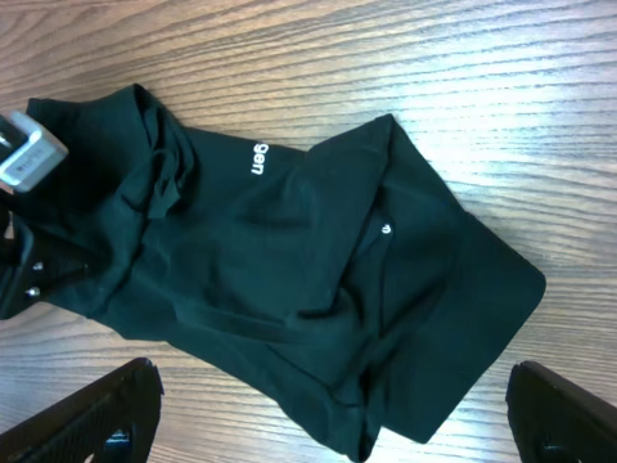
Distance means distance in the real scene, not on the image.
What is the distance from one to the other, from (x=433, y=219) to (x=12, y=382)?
0.480 metres

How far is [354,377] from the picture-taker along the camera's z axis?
30.6 cm

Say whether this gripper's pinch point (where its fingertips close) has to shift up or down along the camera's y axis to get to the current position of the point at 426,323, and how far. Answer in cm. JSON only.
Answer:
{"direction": "down", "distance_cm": 3.1}

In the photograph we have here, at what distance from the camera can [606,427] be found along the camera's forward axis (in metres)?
0.060

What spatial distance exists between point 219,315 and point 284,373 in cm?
7.0

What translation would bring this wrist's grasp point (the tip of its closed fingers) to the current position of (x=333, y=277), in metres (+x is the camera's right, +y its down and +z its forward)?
(0.012, -0.003, 0.192)

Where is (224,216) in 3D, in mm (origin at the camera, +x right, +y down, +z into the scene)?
(-66, -12, 335)

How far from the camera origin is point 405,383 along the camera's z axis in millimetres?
301

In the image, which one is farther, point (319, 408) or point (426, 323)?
point (319, 408)

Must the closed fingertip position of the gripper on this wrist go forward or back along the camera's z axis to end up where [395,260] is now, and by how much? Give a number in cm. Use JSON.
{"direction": "forward", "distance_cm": 19.5}

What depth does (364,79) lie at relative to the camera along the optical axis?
0.305 m

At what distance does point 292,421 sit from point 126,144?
0.273m

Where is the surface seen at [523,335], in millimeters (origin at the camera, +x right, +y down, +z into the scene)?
(153, 73, 286)

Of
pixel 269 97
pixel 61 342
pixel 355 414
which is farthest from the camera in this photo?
pixel 61 342

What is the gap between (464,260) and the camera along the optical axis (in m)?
0.280

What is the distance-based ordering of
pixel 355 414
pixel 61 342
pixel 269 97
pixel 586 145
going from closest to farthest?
1. pixel 586 145
2. pixel 355 414
3. pixel 269 97
4. pixel 61 342

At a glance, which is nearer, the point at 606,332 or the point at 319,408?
the point at 606,332

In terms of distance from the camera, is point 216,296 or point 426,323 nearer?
point 426,323

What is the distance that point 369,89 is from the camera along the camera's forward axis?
11.99 inches

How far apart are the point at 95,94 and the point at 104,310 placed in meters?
0.198

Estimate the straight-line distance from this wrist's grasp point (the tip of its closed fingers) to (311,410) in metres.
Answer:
0.252

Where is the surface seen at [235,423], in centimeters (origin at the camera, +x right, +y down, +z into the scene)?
(-6.4, 17.1, 37.5)

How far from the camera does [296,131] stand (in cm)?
32.7

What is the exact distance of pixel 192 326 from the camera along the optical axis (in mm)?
340

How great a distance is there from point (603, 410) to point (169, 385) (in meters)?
0.393

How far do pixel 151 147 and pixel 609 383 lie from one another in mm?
387

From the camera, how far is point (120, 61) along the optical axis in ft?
1.232
